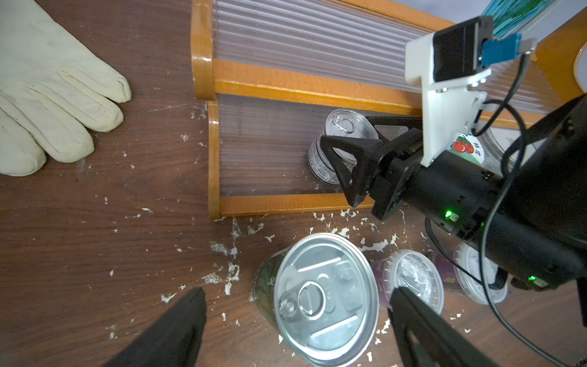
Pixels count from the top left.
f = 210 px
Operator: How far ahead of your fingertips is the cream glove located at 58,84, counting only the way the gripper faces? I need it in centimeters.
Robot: That'd be 18.8 cm.
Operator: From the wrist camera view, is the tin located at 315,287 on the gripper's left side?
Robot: no
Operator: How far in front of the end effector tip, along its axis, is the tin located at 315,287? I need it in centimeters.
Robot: 2.9 cm from the fingertips.
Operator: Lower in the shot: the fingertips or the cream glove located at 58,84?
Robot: The fingertips are lower in the shot.
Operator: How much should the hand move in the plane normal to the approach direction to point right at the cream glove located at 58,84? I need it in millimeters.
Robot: It's 265 mm to the left and 74 mm up.
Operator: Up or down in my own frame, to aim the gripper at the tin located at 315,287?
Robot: To aim directly at the tin located at 315,287, the end effector must shift, in its own frame, down.
